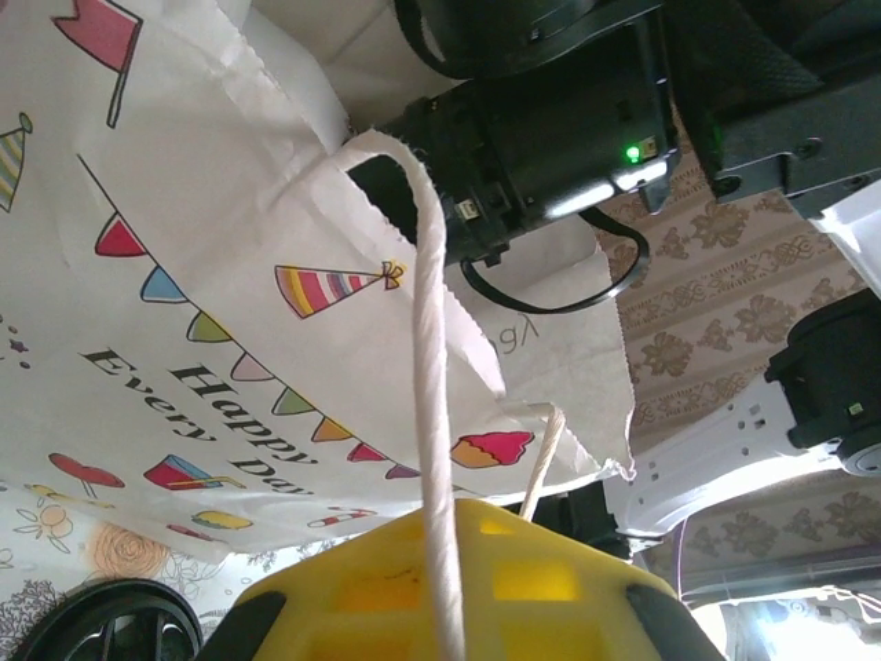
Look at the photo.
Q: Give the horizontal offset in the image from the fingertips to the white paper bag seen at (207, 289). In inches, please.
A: 2.1 inches to the left, approximately.
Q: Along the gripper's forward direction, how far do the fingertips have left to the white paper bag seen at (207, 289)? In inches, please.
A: The white paper bag seen at (207, 289) is 1.5 inches ahead.
